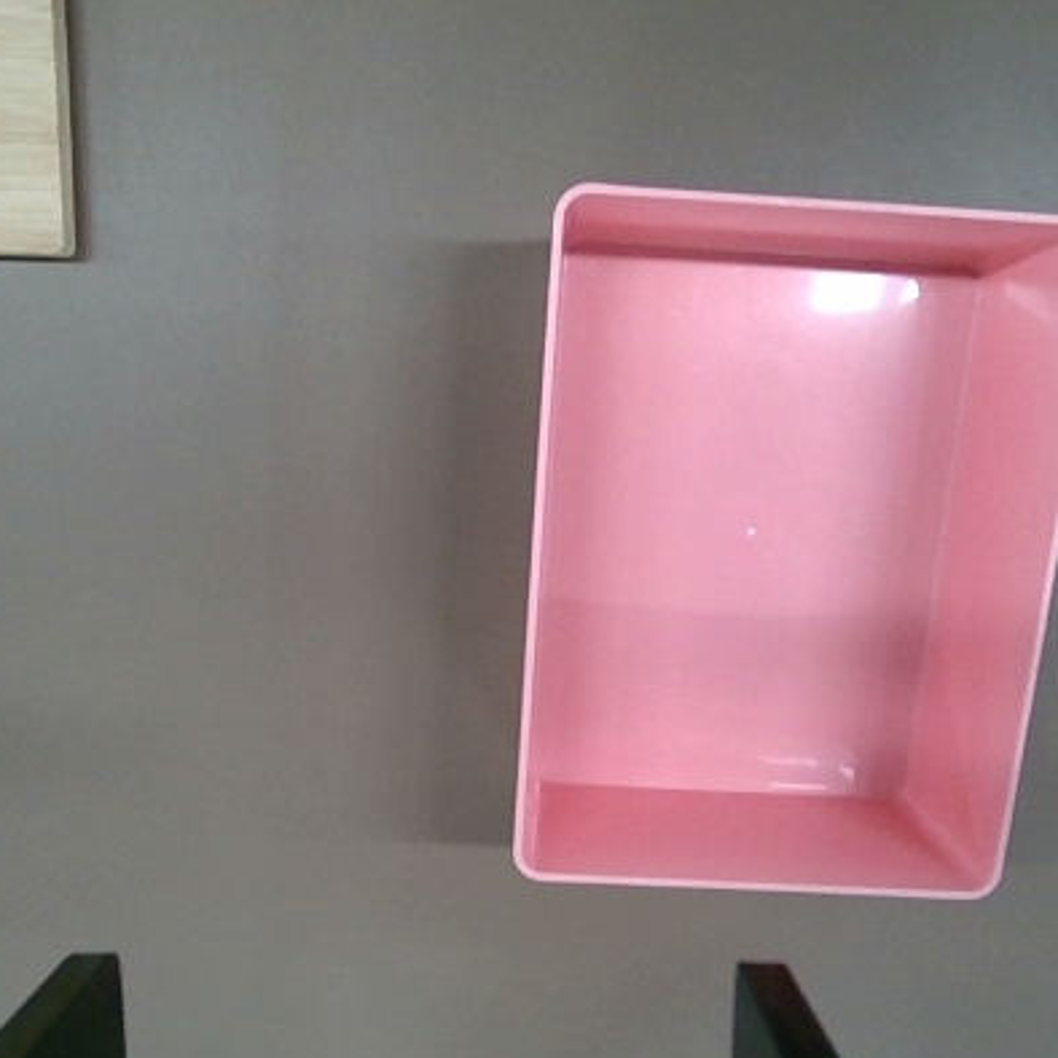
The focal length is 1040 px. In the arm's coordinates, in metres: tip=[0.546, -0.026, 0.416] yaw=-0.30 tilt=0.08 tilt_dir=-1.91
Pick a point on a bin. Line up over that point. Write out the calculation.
Bin: pixel (780, 549)
Spot straight below the gripper: (481, 564)
Error right in the image ≈ 0.165 m
Error up in the image ≈ 0.007 m
Image right, in the arm's axes = (cos(yaw), sin(yaw)) = (cos(-0.30), sin(-0.30)) = (0.955, -0.296)
Image up, in the arm's axes = (-sin(yaw), cos(yaw)) = (0.296, 0.955)
Move = error right * image right + error up * image up = 0.165 * (0.955, -0.296) + 0.007 * (0.296, 0.955) = (0.160, -0.042) m
Target = tip + move = (0.546, -0.026) + (0.160, -0.042) = (0.706, -0.068) m
Distance to move = sqrt(0.160^2 + (-0.042)^2) = 0.165 m
Lined up before the move (within 0.02 m)? 0.165 >= 0.02, so no
